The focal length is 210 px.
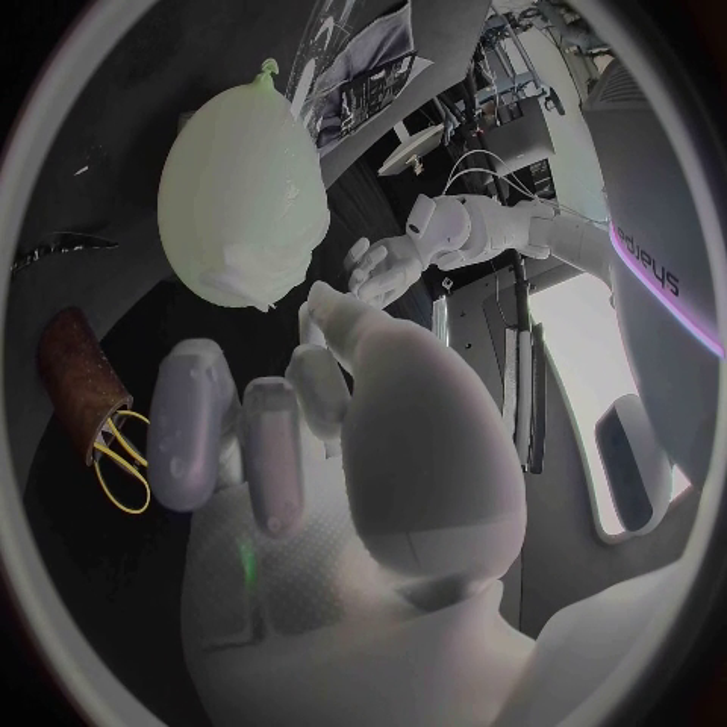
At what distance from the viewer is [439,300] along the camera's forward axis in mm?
2904

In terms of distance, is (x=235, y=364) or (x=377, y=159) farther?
(x=377, y=159)

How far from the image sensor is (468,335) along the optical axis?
219.6 centimetres

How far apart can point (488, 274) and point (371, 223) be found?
6.121 feet

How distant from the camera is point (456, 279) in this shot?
270.8 cm

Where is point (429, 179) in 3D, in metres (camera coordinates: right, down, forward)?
(0.850, -1.757, 1.975)

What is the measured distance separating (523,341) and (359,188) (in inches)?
70.33

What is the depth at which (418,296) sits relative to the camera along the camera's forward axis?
7.871 ft

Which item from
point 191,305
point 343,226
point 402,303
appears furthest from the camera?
point 402,303

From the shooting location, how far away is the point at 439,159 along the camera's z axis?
178.8 centimetres

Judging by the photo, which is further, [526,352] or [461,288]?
[461,288]

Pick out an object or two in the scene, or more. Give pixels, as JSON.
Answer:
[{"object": "brown holder", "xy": [76, 362]}, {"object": "masked balloon", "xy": [243, 187]}]

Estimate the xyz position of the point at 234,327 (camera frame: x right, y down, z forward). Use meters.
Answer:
(-0.413, -0.093, 0.600)

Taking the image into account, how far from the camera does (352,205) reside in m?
1.47

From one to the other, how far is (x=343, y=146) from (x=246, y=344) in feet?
1.86

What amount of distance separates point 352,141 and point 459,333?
7.484 ft

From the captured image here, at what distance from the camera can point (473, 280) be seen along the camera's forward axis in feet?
8.53

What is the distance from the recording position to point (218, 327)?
555 mm
